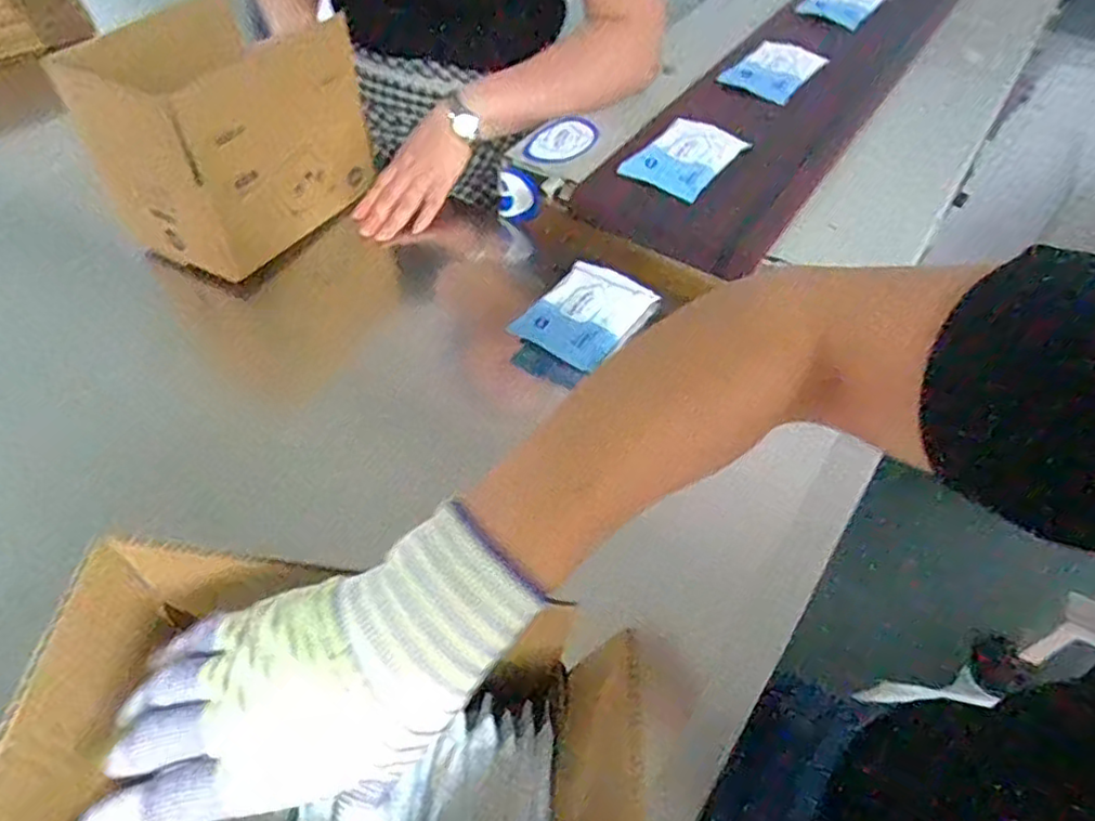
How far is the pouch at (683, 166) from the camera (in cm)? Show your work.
Opposite edges: (617, 172), (750, 145)
Physical size ≈ 14.9 cm
Size in pixels = √((750 - 617)² + (172 - 145)²) = 136 px
Focal length ≈ 690 px
Depth = focal length × physical size / size in pixels = 690 × 14.9 / 136 = 75.6 cm
